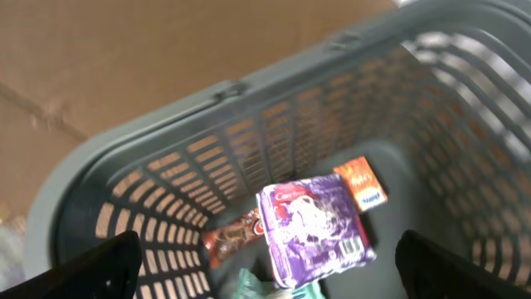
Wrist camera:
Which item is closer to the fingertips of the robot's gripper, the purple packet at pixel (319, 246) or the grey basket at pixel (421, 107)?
the purple packet

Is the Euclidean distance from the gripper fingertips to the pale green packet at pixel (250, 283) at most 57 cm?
yes

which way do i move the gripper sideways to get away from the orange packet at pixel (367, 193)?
left

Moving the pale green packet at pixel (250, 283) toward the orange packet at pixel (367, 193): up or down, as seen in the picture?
up

